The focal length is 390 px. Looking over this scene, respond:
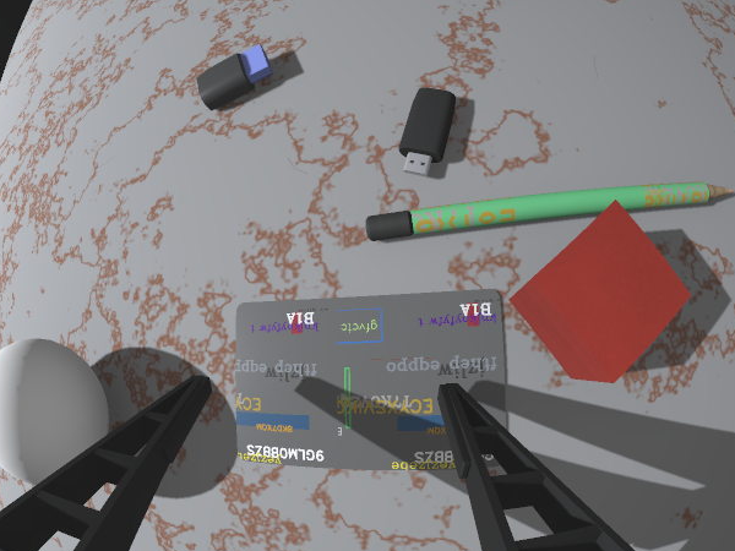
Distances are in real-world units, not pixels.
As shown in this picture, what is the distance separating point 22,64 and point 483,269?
433 mm

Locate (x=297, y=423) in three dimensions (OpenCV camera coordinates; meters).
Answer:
(-0.022, 0.046, 0.115)

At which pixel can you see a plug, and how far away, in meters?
(426, 130), 0.122 meters

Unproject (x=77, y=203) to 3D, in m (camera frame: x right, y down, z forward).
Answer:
(-0.147, -0.037, 0.158)

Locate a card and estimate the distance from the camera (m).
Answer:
(364,377), 0.115 m

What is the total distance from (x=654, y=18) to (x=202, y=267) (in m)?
0.236

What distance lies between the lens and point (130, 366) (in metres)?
0.132

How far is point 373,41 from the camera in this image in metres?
0.145

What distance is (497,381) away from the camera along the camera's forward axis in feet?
0.353

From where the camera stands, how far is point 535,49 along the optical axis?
0.131 m

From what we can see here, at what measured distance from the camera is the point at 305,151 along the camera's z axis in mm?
137

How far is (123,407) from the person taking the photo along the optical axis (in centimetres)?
12.9

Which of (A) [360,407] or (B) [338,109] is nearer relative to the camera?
(A) [360,407]

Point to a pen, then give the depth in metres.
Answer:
(537, 208), 0.110 metres

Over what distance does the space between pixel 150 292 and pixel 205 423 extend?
5.6 centimetres

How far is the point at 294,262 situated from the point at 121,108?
143mm

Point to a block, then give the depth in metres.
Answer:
(602, 298), 0.079 metres

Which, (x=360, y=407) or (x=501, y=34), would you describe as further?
(x=501, y=34)

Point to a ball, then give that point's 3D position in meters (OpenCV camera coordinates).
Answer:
[38, 408], at (-0.103, 0.041, 0.086)

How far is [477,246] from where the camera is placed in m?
0.118

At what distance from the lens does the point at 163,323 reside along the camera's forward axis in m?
0.133
